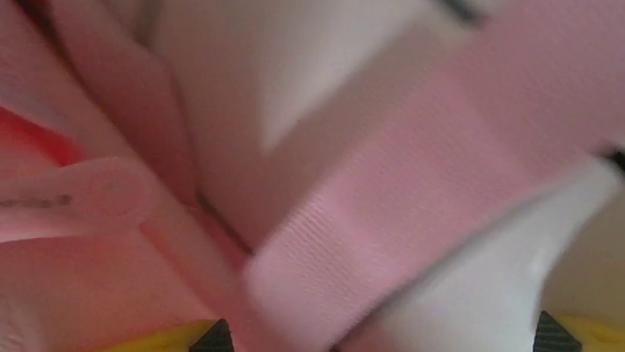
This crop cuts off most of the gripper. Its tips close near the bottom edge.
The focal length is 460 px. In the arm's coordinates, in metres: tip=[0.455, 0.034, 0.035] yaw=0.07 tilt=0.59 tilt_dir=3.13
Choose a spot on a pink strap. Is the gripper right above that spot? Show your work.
Pink strap: pixel (465, 143)
Spot straight below the gripper: (429, 286)
Offset right in the image ≈ 0.007 m
Offset up in the image ≈ 0.039 m
Image right, in the arm's axes = (cos(yaw), sin(yaw)) = (cos(0.07), sin(0.07)) = (0.998, 0.070)
Image up, in the arm's axes = (-sin(yaw), cos(yaw)) = (-0.070, 0.998)
Move = offset right * image right + offset up * image up = 0.007 * (0.998, 0.070) + 0.039 * (-0.070, 0.998) = (0.004, 0.039) m
Goal = tip + move = (0.455, 0.034) + (0.004, 0.039) = (0.459, 0.073) m
Length of the move = sqrt(0.004^2 + 0.039^2) = 0.039 m
Lined up (within 0.02 m)? 0.039 >= 0.02, so no
